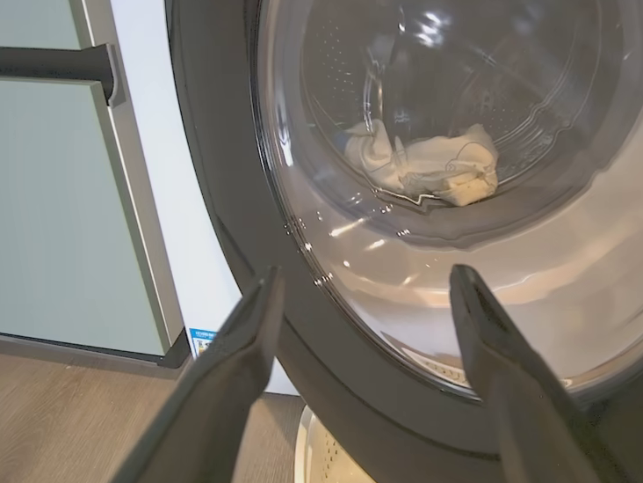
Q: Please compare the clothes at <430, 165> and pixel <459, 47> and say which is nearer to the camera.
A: pixel <459, 47>
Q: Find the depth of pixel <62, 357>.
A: 78.2cm
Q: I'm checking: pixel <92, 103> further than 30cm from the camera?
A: yes
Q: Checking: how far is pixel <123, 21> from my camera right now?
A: 38.2cm
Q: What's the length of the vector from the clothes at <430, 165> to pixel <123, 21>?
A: 33.6cm
